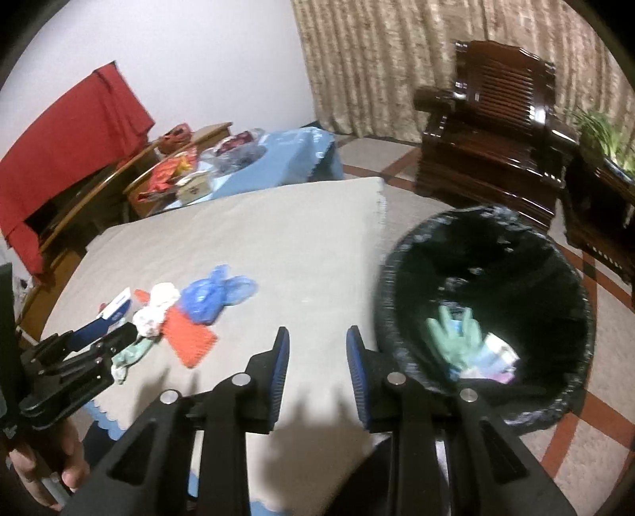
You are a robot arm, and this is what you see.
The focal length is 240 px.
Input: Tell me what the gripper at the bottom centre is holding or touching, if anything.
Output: The gripper is not holding anything.
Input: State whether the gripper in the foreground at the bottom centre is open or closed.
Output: The gripper is open.
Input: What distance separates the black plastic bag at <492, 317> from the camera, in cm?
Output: about 34.4 centimetres
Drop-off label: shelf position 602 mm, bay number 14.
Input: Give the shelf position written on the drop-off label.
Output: 602 mm
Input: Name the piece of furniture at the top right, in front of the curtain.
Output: A dark wooden armchair.
